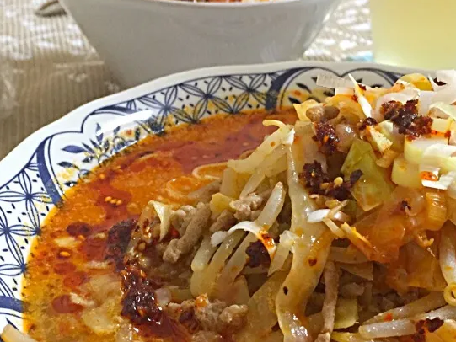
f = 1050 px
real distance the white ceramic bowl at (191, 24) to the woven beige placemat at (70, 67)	14 centimeters
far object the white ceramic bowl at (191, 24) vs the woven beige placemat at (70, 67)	the woven beige placemat
